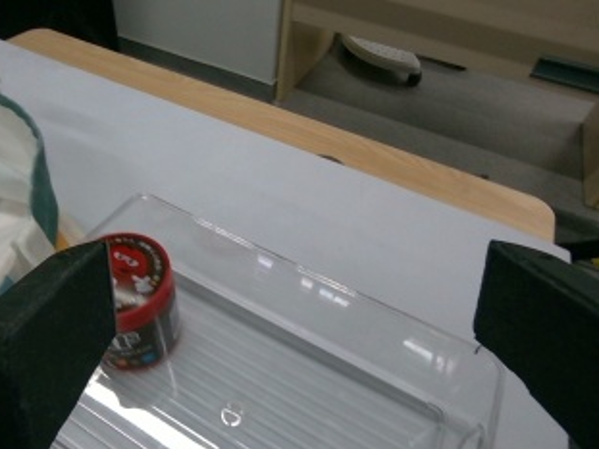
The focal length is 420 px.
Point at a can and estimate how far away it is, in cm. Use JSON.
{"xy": [141, 297], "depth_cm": 24.2}
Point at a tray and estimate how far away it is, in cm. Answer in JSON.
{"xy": [314, 384], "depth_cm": 29.3}
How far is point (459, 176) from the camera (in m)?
0.485
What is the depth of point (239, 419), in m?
0.274
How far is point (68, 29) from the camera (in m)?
1.420
